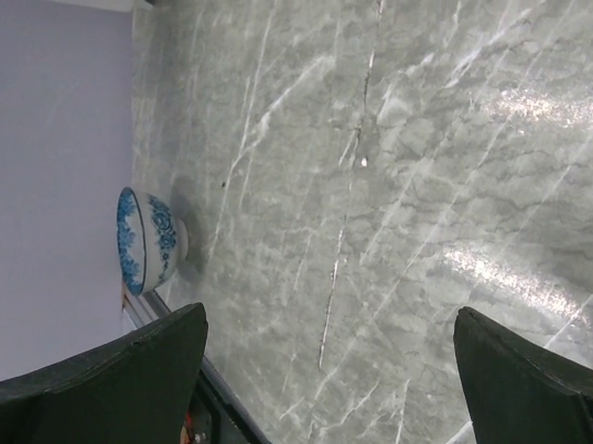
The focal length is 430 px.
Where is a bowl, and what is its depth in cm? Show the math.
Location: (151, 236)
Endpoints: (152, 195), (152, 289)
Span in pixels = 289 - 195 = 94 px
Physical span ≈ 9.9 cm
Depth = focal length * physical span / span in pixels = 430 * 9.9 / 94 = 45.3 cm
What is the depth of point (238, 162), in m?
0.38
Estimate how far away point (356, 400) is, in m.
0.28
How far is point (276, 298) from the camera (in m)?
0.35
